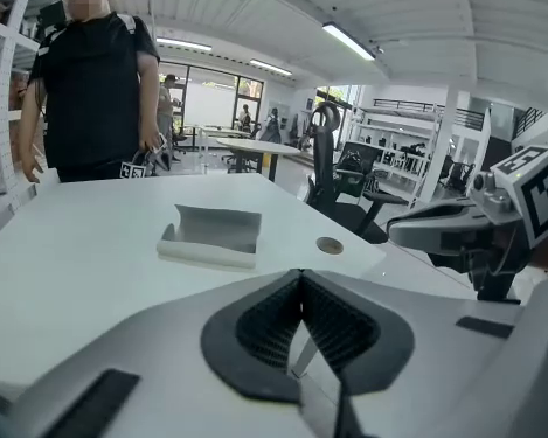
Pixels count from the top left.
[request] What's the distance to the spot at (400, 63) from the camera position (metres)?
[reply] Somewhere near 2.108 m.
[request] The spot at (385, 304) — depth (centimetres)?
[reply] 6.7 cm, roughly.
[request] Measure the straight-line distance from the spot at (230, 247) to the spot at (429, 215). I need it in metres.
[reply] My estimate is 0.299 m.
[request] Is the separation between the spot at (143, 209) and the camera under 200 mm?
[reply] no
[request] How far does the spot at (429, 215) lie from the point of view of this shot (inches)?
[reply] 6.9 in.
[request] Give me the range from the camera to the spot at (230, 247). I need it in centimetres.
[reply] The spot at (230, 247) sits about 30.2 cm away.
